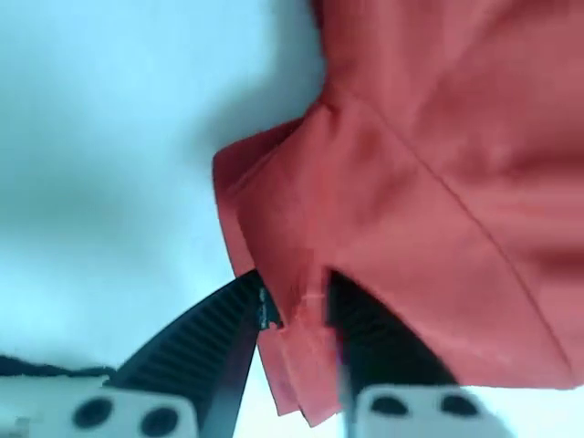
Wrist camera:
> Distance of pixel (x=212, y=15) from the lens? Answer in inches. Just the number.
4.6
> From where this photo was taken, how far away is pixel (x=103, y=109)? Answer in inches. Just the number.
4.9
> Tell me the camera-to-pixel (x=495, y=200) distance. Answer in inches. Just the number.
5.5
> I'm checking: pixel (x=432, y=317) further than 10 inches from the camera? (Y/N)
N
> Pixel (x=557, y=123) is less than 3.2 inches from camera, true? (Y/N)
N
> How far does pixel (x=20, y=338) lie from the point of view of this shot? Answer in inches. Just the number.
6.0
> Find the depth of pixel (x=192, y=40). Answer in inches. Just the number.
4.7
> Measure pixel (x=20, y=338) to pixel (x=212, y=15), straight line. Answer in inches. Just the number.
5.2
